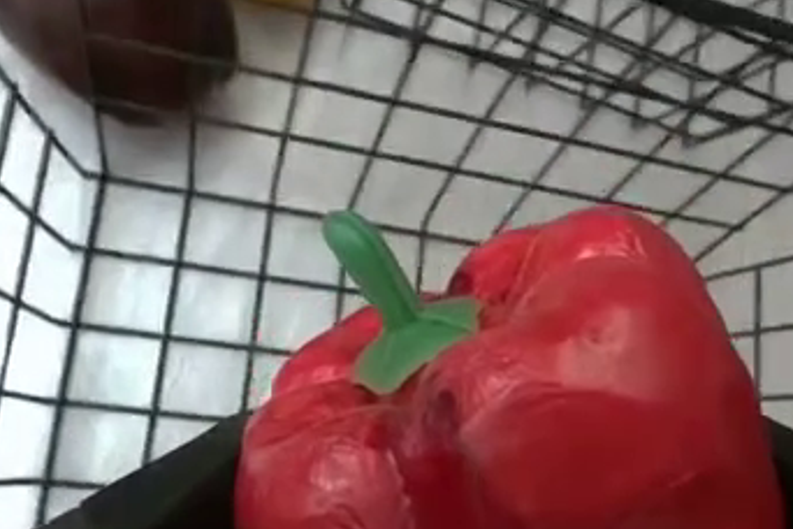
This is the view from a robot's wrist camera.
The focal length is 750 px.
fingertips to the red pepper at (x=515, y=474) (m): 0.041
